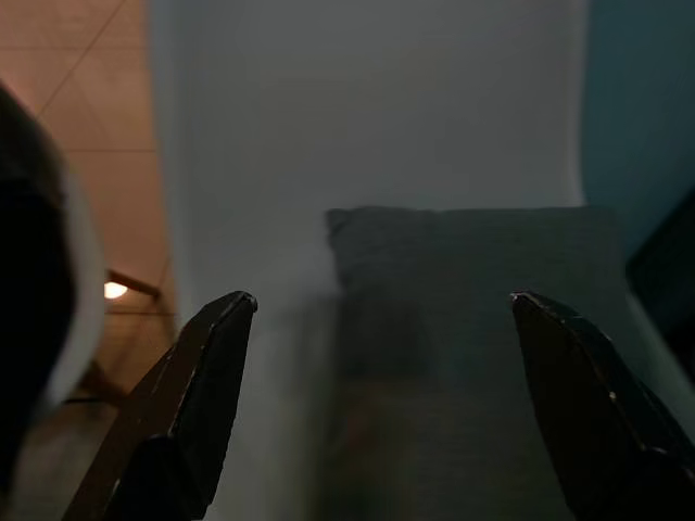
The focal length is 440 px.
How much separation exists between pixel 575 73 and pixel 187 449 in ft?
1.396

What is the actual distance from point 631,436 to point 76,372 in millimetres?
485

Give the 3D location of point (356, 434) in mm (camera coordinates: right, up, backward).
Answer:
(5, -121, -314)

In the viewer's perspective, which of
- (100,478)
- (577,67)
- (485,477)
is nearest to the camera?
(100,478)

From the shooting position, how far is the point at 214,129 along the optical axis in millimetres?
343

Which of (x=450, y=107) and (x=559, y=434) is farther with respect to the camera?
(x=450, y=107)

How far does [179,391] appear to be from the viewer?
72mm

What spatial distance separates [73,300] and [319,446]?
299 mm

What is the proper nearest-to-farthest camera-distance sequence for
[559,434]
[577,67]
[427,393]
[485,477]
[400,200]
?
[559,434] < [485,477] < [427,393] < [577,67] < [400,200]

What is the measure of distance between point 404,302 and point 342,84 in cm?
18.8

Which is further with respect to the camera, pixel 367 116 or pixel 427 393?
pixel 367 116

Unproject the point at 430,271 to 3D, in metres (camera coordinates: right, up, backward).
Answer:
(0.069, -0.008, -0.377)

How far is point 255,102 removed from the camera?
355 millimetres

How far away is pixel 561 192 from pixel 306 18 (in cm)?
29.7

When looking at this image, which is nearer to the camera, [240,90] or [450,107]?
[240,90]

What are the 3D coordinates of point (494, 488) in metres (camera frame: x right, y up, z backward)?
(0.088, -0.137, -0.271)

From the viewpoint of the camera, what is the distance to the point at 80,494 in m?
0.061

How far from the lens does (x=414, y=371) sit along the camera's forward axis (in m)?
0.324

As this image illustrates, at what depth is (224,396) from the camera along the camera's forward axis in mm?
88

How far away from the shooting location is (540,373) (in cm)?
9.7

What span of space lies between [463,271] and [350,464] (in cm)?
17.2

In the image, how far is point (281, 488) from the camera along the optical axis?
0.368m

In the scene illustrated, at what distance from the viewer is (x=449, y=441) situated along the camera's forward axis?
0.954 ft
